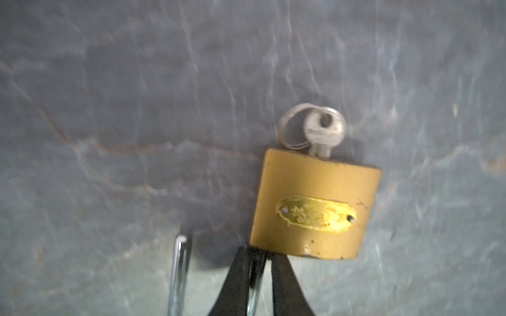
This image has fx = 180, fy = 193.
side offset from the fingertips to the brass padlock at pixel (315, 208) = Right 0.025m.
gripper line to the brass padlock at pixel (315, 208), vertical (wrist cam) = Up 0.037m.
